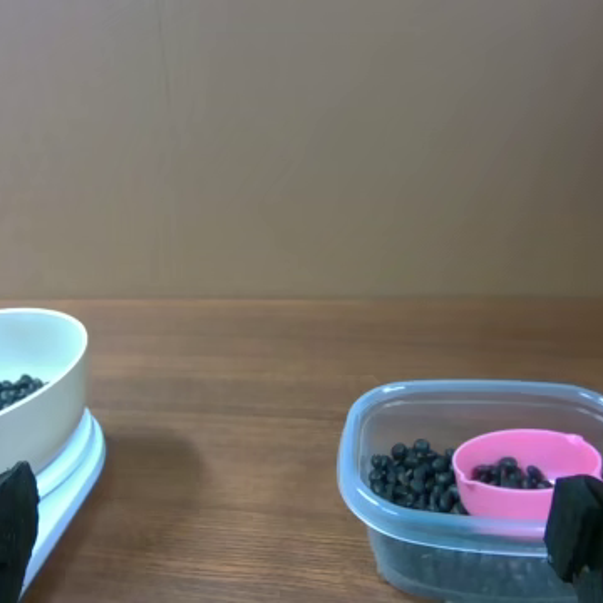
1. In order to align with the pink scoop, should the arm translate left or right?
Right.
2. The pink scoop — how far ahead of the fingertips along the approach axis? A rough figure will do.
172 mm.
